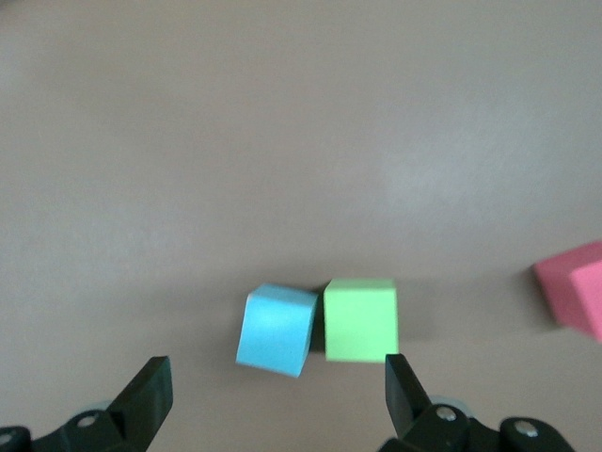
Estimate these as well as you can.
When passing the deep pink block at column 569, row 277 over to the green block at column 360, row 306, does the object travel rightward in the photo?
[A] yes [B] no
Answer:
[B]
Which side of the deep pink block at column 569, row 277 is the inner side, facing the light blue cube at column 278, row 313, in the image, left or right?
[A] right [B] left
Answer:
[B]
